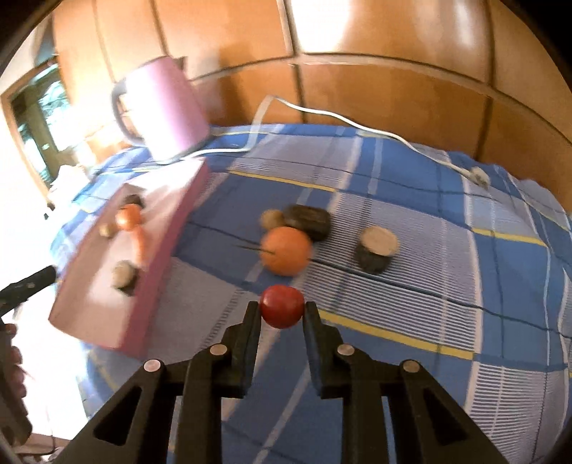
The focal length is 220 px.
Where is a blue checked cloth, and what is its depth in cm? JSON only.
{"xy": [459, 323], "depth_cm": 13.0}
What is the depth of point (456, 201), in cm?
20.4
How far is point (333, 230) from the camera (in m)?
0.22
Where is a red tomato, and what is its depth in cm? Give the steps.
Location: (281, 302)
Edge pixels: (277, 328), (285, 286)
Size in pixels = √((285 - 277)² + (328 - 286)²) = 43 px
Real size ≈ 2.3 cm
Distance from the camera = focal length · real size / size in pixels = 220 · 2.3 / 43 = 11.8 cm
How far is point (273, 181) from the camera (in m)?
0.28
